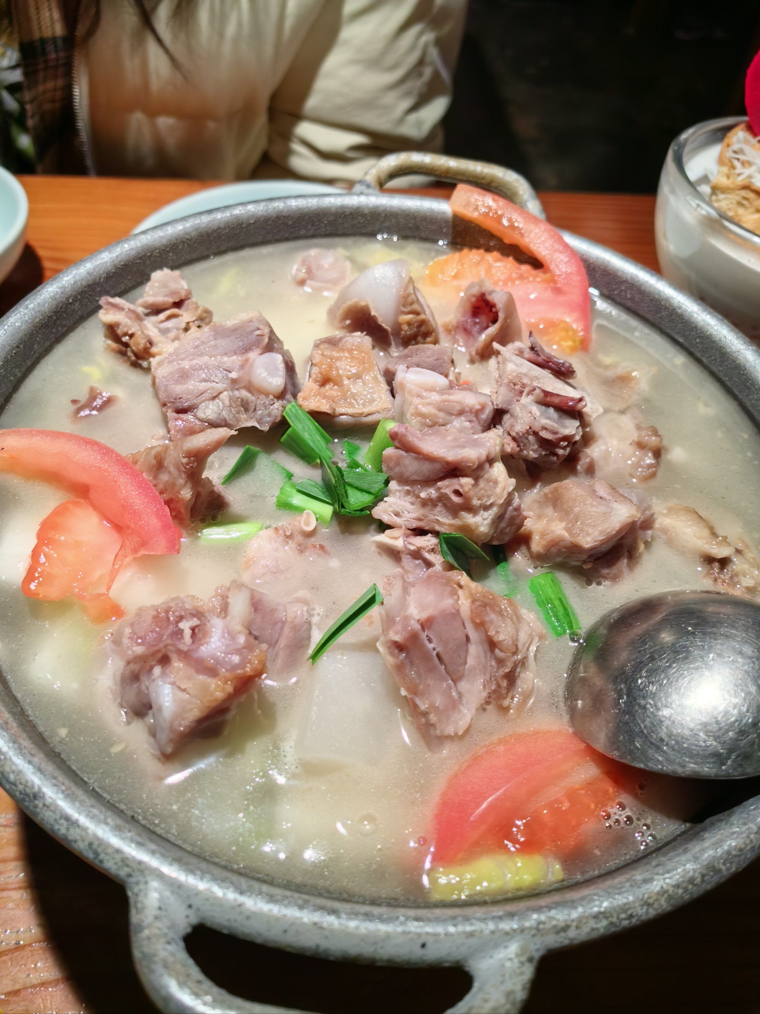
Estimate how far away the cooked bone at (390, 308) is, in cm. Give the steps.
Endpoints: (328, 313), (432, 313)
Real size ≈ 4.7 cm
Apparent size = 432 - 328 = 104 px
Focal length ≈ 790 px
Distance from the camera = focal length × real size / apparent size = 790 × 4.7 / 104 = 35.7 cm
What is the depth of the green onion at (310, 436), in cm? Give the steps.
Endpoints: (283, 412), (331, 461)
Real size ≈ 2.5 cm
Apparent size = √((331 - 283)² + (461 - 412)²) = 69 px
Distance from the camera = focal length × real size / apparent size = 790 × 2.5 / 69 = 28.6 cm
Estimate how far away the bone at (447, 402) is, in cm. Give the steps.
Endpoints: (394, 386), (492, 419)
Real size ≈ 4.1 cm
Apparent size = √((492 - 394)² + (419 - 386)²) = 103 px
Distance from the camera = focal length × real size / apparent size = 790 × 4.1 / 103 = 31.4 cm
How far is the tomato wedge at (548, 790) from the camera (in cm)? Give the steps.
Endpoints: (438, 801), (634, 786)
Real size ≈ 5.8 cm
Apparent size = √((634 - 438)² + (801 - 786)²) = 197 px
Distance from the camera = focal length × real size / apparent size = 790 × 5.8 / 197 = 23.3 cm
